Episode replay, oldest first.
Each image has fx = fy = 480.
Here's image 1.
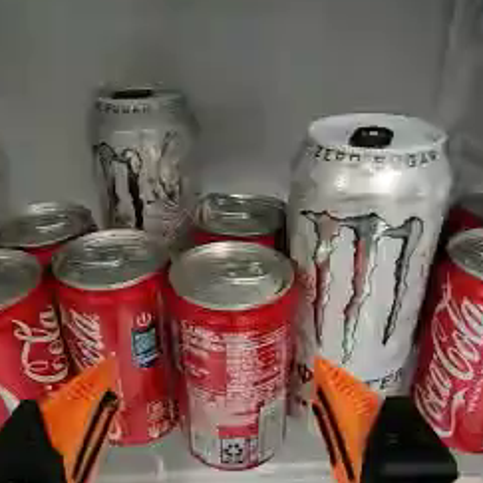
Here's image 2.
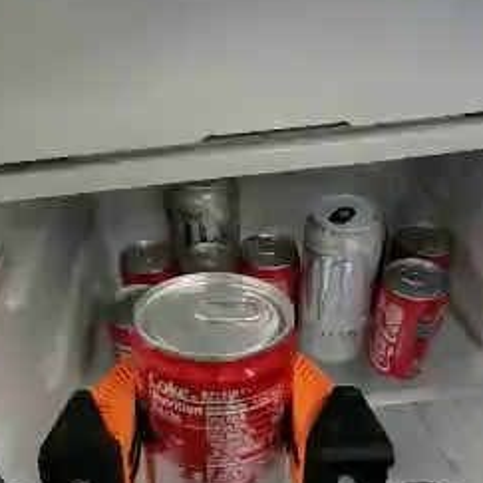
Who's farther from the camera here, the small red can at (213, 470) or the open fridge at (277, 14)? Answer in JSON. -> {"answer": "open fridge"}
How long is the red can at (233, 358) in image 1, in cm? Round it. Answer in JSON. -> {"answer_cm": 10}
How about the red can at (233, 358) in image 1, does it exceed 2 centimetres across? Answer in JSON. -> {"answer": true}
